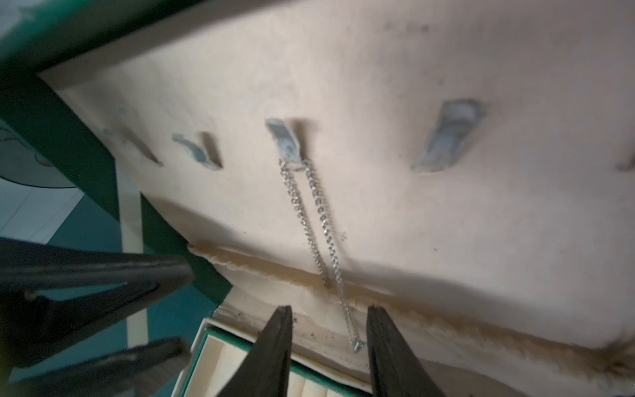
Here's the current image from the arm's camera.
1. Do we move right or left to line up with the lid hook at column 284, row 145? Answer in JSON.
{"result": "left"}
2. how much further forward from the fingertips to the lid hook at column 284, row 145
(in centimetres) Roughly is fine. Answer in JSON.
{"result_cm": 1}
